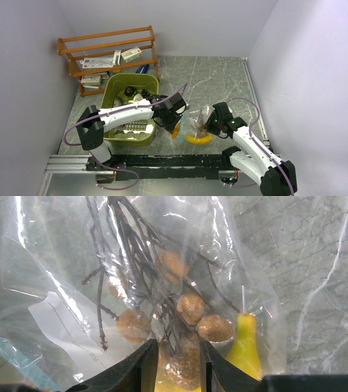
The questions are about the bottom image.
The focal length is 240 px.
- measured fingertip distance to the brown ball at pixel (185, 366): 20mm.
